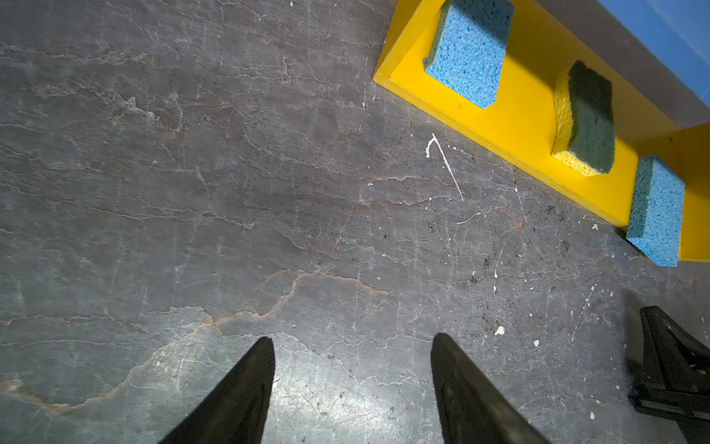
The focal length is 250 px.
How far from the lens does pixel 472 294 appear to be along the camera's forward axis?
0.242 m

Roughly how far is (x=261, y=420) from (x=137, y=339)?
5.10 inches

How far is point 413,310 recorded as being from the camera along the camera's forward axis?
0.220m

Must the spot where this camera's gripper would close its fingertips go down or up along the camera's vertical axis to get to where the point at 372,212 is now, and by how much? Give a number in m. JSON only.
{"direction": "up", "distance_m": 0.051}

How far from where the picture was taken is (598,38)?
0.363 meters

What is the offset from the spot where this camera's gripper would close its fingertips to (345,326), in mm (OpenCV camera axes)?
(-6, 35, 105)

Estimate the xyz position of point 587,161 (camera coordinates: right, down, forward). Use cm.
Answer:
(26.0, -5.1, 27.5)

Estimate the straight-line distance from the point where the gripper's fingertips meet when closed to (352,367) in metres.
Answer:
0.122

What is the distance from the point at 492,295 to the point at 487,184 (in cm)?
10.8

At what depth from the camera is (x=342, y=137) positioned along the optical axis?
216 millimetres

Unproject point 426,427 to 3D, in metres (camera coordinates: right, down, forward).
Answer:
(0.062, 0.172, 0.211)

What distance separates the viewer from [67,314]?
14.7 cm

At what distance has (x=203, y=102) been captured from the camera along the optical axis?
0.183 meters

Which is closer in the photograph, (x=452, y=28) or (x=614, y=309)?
(x=452, y=28)

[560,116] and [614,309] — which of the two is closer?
[560,116]

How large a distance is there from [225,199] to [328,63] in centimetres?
14.1

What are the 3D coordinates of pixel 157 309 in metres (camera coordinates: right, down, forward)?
(-0.128, 0.060, 0.161)

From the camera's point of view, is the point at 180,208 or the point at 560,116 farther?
the point at 560,116

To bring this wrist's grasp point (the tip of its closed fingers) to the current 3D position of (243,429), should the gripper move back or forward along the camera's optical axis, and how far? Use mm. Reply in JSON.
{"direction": "back", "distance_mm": 18}

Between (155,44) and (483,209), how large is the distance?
1.018ft

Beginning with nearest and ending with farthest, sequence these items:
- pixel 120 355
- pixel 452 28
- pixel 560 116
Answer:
pixel 120 355
pixel 452 28
pixel 560 116

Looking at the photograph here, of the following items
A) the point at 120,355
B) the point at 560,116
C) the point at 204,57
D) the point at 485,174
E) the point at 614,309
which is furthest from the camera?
the point at 614,309

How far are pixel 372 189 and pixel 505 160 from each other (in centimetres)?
16.6

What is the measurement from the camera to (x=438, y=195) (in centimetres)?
24.2

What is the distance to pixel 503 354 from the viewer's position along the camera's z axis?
0.247m

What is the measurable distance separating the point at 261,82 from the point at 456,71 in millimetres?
175

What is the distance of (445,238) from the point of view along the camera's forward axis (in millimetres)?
239
